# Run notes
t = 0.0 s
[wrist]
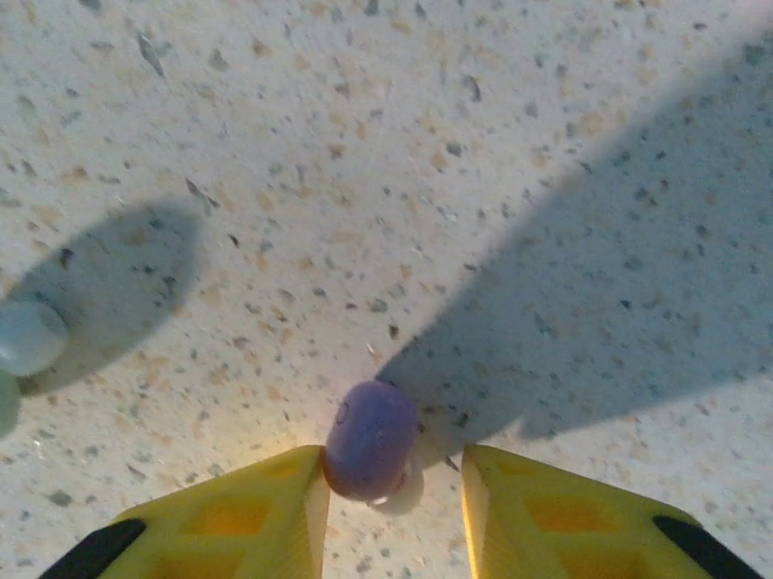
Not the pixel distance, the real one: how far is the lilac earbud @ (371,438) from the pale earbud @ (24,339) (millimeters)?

60 mm.

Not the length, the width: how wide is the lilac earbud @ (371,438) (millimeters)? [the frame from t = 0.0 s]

16 mm.

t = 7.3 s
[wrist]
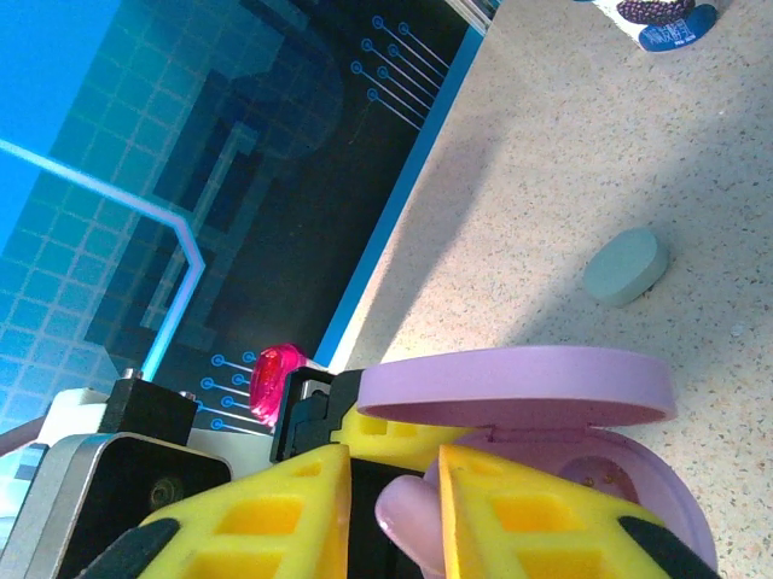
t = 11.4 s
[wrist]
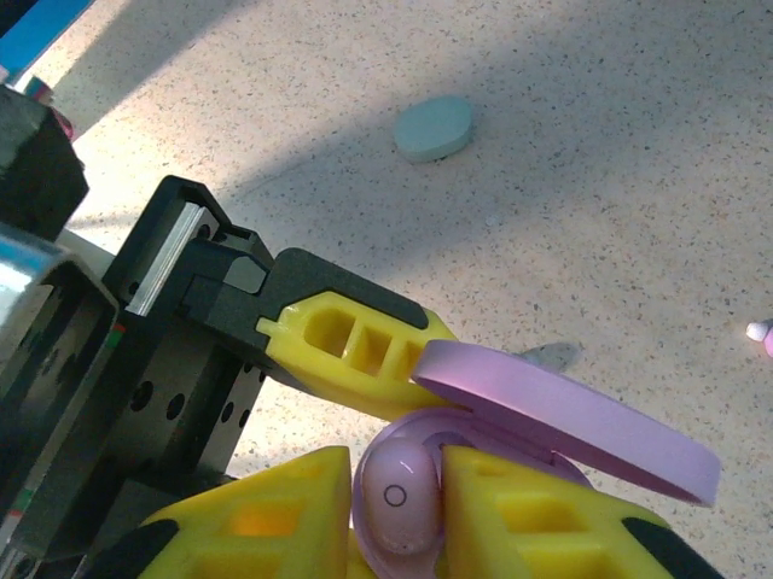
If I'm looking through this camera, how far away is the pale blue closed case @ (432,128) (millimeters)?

351 mm.

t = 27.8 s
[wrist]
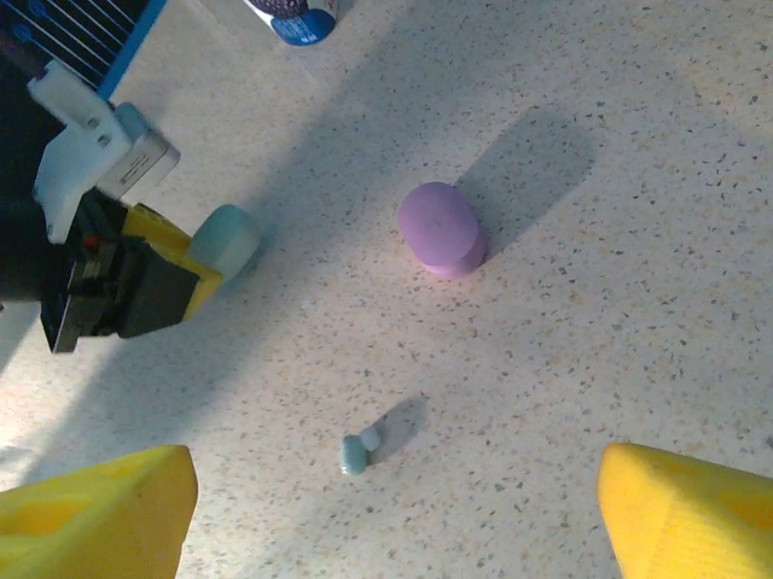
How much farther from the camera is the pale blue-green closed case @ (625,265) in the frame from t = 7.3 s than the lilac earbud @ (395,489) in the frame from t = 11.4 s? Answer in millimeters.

248 mm.

